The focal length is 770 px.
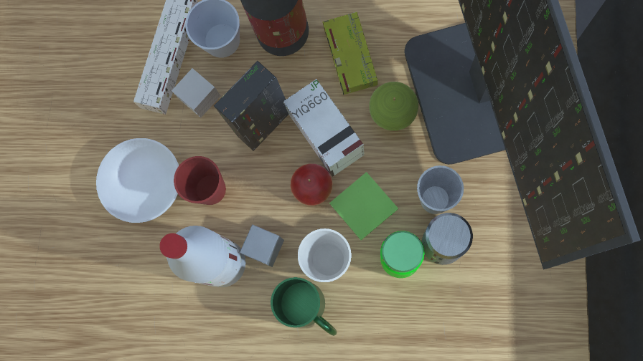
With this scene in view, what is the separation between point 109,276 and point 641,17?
0.912 m

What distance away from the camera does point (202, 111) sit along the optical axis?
1255mm

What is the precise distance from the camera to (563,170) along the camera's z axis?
2.719 feet

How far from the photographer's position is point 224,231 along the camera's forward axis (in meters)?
1.234

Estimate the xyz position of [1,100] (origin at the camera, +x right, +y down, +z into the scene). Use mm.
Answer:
(-540, -135, 1303)

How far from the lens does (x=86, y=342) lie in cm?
122.0

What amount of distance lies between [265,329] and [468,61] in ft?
1.757

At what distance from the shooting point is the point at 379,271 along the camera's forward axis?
1205 millimetres

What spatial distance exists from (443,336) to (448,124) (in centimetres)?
33.2

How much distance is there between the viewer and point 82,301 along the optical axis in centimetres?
123.1

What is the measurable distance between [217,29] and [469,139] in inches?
17.92

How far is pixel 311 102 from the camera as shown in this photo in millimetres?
1179

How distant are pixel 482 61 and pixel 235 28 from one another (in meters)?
0.429

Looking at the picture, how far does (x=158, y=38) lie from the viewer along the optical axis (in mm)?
1259

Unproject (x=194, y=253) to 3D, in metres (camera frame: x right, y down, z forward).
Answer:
(-0.162, 0.092, 0.980)

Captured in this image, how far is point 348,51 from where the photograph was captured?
4.081 ft

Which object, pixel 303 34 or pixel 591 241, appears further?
pixel 303 34

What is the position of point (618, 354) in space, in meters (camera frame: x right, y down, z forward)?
(0.481, 0.283, 1.249)

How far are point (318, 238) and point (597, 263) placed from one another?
1.776 feet

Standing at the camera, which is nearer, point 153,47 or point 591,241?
point 591,241
